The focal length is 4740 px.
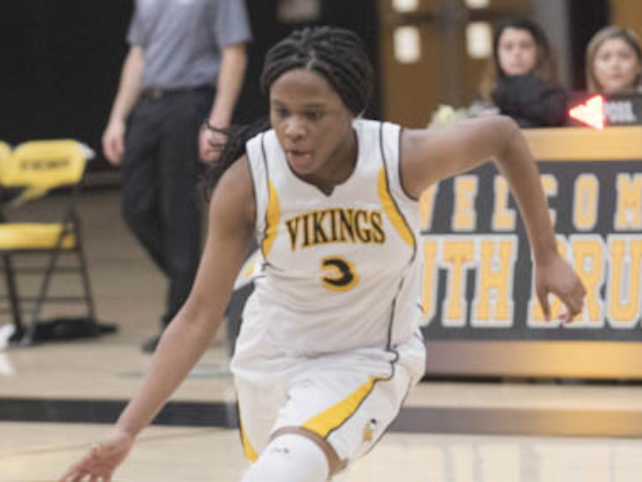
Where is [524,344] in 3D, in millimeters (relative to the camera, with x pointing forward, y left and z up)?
(18699, -802, -406)

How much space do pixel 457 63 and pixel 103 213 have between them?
16.0ft

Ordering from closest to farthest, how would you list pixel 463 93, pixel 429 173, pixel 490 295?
pixel 429 173 < pixel 490 295 < pixel 463 93

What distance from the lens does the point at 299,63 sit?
9.22 meters

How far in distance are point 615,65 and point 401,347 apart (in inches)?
394

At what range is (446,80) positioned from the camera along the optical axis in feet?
147

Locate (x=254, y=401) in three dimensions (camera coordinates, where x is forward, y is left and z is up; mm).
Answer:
(9694, 136, -328)

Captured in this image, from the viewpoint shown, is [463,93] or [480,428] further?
[463,93]

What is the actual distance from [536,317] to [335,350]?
902 centimetres

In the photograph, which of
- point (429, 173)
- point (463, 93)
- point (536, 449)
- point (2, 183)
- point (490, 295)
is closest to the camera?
point (429, 173)

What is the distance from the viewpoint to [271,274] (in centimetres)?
959

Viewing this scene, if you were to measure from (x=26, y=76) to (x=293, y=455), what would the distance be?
3343 cm

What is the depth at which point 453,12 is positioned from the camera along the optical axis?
44546mm

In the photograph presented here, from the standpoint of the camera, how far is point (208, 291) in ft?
29.8

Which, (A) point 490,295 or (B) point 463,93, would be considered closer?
(A) point 490,295

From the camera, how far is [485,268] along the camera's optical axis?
61.6 ft

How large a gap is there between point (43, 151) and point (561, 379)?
583 cm

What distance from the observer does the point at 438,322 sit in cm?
1911

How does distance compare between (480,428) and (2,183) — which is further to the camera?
(2,183)

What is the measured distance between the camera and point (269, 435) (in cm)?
973

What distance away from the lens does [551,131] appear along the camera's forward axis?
60.7 feet

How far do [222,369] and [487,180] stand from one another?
2.52 m

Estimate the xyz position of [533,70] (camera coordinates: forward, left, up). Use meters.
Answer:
(20.33, -0.91, 0.73)
